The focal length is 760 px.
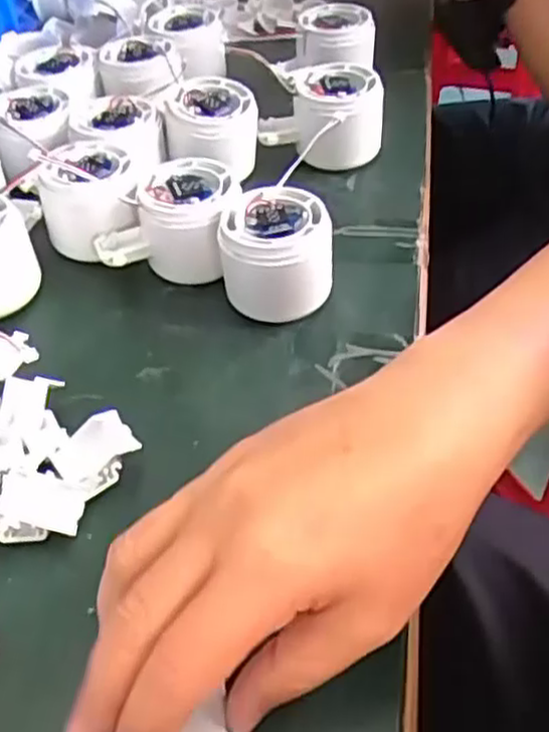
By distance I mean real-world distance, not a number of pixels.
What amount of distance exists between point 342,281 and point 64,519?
197 mm

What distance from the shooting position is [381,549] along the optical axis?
8.88 inches

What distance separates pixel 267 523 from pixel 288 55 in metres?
0.449

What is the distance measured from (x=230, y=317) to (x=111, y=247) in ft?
0.264

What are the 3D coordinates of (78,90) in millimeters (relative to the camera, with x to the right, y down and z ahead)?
(-129, -182, 499)

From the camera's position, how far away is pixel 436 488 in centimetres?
23.3

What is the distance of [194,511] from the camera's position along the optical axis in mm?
237

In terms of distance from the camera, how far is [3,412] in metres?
0.356

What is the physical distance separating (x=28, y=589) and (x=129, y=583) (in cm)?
9.0

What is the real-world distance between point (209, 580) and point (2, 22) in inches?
22.50

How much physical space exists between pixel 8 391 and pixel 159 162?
0.532 feet

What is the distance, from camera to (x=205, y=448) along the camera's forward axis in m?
0.350

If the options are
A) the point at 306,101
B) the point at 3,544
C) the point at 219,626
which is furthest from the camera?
the point at 306,101

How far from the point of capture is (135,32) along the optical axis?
574 mm

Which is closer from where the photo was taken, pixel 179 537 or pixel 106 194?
pixel 179 537

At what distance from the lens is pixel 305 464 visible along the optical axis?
0.229 metres

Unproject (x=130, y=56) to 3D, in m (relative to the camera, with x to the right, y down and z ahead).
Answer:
(-0.102, -0.219, 0.535)

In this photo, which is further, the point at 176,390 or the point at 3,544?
the point at 176,390

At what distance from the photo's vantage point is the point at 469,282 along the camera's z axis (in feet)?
3.728

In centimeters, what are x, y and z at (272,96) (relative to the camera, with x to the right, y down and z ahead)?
(-0.1, -17.8, 49.8)

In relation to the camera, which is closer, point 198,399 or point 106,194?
point 198,399

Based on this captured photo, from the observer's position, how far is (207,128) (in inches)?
18.18

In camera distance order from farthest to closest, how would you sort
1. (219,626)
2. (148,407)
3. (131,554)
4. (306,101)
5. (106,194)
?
(306,101) > (106,194) > (148,407) > (131,554) > (219,626)
